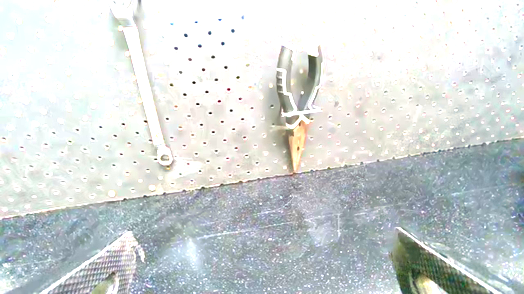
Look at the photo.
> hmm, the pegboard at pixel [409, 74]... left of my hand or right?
right
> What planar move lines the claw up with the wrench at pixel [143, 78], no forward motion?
left 0.138 m, then up 0.013 m
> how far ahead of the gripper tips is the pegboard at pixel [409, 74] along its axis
0.294 m
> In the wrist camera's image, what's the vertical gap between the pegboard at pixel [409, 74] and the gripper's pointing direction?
up 0.005 m
